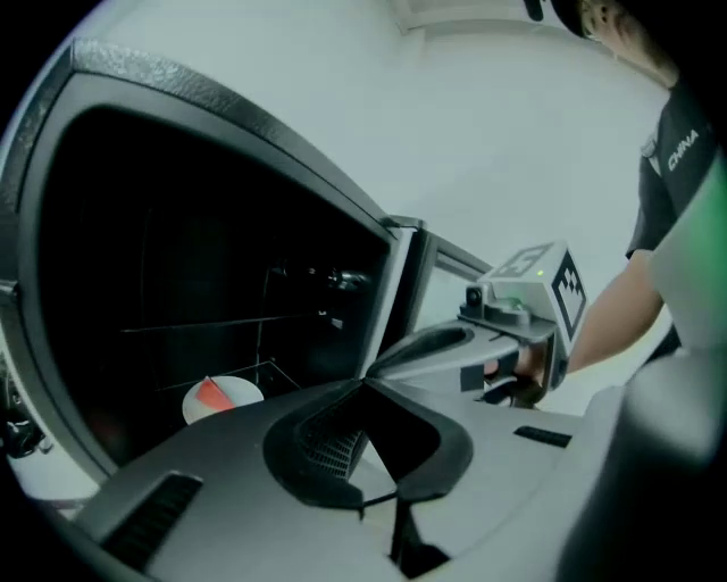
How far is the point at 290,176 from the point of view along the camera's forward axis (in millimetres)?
101

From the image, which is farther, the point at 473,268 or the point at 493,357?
the point at 473,268

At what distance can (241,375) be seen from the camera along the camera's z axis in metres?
0.381

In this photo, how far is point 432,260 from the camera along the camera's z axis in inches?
9.75

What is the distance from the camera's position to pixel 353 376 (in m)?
0.299

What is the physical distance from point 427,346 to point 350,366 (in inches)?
7.59

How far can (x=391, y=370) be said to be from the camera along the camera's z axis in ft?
0.355

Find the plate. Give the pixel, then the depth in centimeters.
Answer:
(242, 391), 27.9 centimeters

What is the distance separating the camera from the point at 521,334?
0.302 feet

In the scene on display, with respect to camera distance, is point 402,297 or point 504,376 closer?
point 504,376

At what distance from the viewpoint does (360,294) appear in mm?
286

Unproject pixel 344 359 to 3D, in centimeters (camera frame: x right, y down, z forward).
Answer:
(-3.7, 12.6, 30.8)

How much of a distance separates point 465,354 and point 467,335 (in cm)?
2.9

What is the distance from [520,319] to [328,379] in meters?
0.342

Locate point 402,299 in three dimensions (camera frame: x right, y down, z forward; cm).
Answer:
(5.8, 1.1, 25.6)

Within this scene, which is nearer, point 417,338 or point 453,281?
point 417,338

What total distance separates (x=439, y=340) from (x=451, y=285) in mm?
210

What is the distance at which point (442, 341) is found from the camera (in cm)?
15.1
